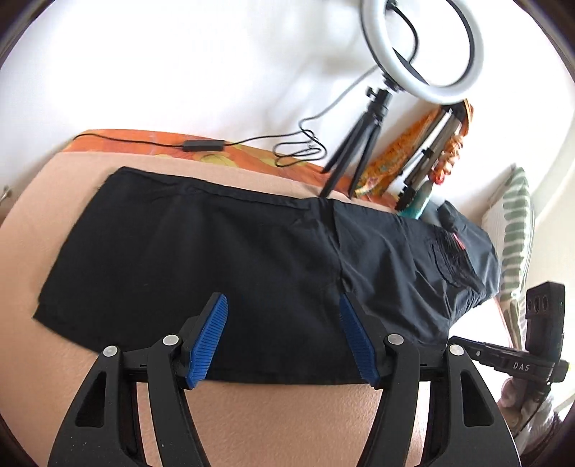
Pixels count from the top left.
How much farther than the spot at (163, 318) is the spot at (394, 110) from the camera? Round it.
0.21 m.
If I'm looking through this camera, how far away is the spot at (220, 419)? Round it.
0.12 m.
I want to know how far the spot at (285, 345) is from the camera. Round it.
0.17 m.
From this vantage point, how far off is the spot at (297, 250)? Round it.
0.23 m.
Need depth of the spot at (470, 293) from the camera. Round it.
0.31 m.
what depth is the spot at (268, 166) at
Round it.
0.37 m.
